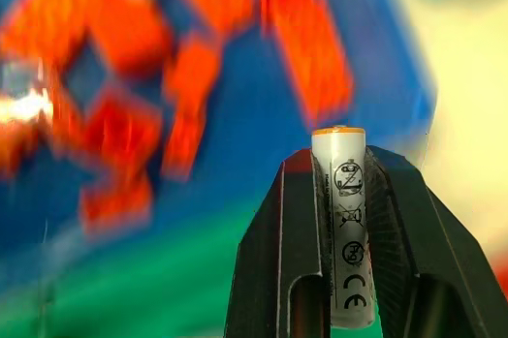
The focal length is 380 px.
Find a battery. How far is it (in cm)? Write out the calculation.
Position in the image: (345, 227)
Edge pixels: (337, 127), (355, 328)
Apparent size = sqrt((355 - 337)**2 + (328 - 127)**2) = 202 px
Physical size ~ 4.7 cm
Distance = focal length * physical size / apparent size = 380 * 4.7 / 202 = 8.8 cm
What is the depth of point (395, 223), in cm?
6.7
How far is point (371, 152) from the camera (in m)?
0.091
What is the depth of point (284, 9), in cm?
22.1
